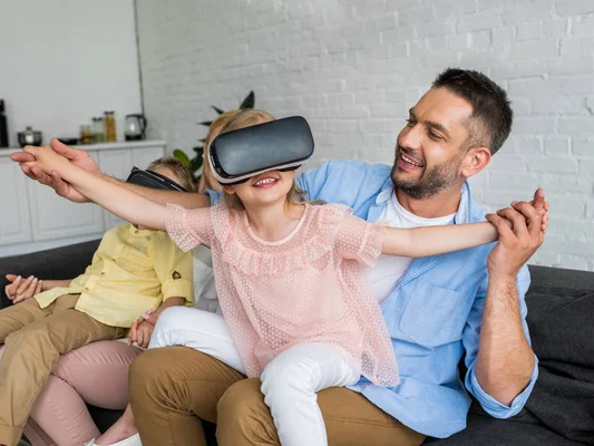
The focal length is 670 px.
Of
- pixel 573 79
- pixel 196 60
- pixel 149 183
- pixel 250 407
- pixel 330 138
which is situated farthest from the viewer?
pixel 196 60

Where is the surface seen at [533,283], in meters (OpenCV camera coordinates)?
(0.66, 0.17, 1.90)

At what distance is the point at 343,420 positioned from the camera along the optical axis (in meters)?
1.47

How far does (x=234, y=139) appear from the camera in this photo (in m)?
1.38

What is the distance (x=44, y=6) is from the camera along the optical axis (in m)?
5.90

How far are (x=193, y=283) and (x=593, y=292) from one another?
110 centimetres

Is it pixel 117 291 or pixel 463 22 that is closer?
pixel 117 291

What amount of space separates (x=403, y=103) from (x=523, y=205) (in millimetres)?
2422

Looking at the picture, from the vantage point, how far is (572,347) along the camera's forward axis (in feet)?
5.25

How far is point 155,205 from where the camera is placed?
1664 millimetres

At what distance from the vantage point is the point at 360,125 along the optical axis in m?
4.09

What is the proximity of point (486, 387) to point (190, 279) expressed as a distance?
0.93 metres

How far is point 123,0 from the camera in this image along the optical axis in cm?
637

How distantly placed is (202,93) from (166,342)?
425 cm

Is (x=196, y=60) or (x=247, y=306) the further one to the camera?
(x=196, y=60)

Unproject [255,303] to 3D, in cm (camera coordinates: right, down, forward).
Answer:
(-10, 19, 161)

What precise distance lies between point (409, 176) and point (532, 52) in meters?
1.80

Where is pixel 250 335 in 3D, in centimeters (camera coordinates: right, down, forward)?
(-11, 27, 164)

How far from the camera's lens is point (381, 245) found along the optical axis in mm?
1529

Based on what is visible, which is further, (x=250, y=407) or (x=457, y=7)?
(x=457, y=7)

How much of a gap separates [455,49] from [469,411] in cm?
227

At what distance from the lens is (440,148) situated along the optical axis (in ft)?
5.44

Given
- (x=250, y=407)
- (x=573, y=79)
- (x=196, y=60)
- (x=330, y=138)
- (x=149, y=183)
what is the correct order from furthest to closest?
(x=196, y=60)
(x=330, y=138)
(x=573, y=79)
(x=149, y=183)
(x=250, y=407)
